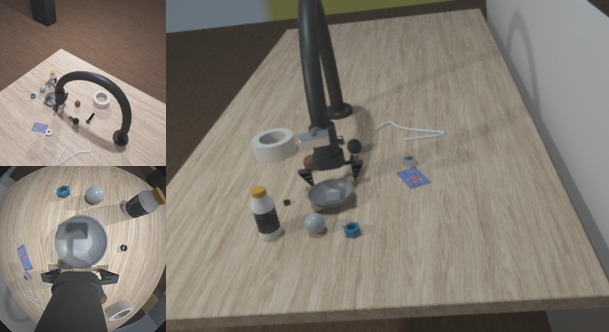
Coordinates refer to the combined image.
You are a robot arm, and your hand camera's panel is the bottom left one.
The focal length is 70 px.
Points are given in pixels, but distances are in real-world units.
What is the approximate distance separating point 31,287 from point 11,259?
15.2cm

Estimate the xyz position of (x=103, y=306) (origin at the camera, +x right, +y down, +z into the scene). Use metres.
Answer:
(0.080, 0.226, 0.192)

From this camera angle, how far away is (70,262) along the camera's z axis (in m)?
0.141

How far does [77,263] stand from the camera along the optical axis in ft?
0.473

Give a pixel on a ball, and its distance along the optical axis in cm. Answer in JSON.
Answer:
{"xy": [95, 194], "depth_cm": 10.0}

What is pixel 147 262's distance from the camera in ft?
0.520

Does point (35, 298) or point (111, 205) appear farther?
point (35, 298)

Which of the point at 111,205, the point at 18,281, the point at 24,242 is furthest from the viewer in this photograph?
the point at 18,281

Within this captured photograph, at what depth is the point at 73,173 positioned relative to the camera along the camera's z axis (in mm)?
117

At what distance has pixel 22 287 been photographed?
0.193m

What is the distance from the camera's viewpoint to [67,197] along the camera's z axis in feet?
0.445

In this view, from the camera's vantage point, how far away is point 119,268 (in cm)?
16.2

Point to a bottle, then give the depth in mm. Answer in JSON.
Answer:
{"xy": [140, 206], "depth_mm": 77}

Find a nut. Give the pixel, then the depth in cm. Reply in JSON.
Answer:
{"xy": [125, 248], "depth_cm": 15.0}

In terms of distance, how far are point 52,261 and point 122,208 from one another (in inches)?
9.15

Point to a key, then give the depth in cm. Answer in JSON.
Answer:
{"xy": [61, 263], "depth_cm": 16.1}

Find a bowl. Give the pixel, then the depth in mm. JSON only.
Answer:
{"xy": [81, 241], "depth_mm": 150}

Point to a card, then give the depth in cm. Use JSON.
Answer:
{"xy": [24, 258], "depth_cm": 16.6}

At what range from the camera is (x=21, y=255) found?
0.540 ft

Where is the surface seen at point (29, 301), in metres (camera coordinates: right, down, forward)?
(-0.309, 0.304, 0.214)

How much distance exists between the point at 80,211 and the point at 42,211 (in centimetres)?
10.5

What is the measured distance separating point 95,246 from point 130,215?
0.118 meters
